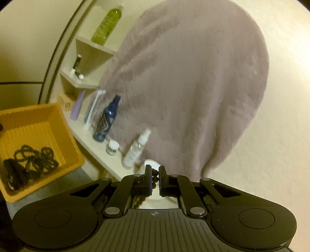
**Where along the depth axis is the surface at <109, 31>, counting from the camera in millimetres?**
roughly 376 mm

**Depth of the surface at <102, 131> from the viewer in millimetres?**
roughly 417 mm

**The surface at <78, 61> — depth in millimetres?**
roughly 406 mm

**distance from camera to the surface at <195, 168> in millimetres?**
roughly 369 mm

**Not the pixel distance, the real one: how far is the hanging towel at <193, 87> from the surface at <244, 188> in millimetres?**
roughly 350 mm

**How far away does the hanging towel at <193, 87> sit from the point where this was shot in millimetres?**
roughly 346 mm

